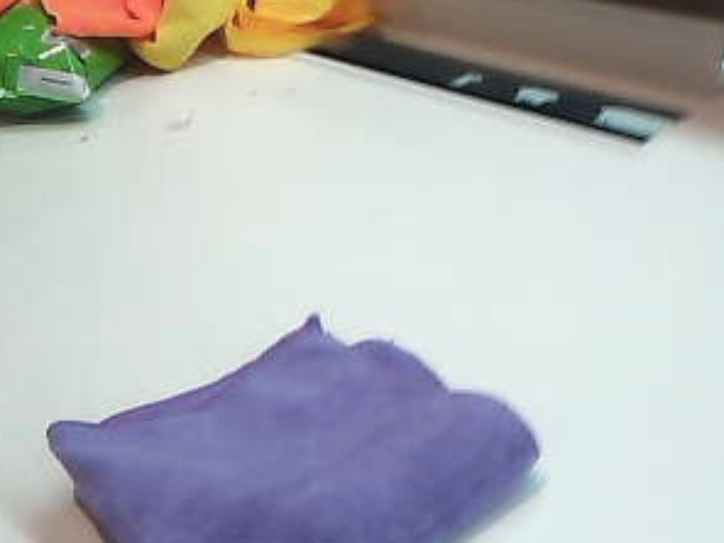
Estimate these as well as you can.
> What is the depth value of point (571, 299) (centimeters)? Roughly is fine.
around 58 centimeters
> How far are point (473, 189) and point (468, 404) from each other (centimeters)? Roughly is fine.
around 27 centimeters
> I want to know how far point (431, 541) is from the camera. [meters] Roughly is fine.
around 0.43 meters
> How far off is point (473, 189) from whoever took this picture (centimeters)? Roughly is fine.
around 70 centimeters
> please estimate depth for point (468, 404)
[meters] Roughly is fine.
around 0.45 meters
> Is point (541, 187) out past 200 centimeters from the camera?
no
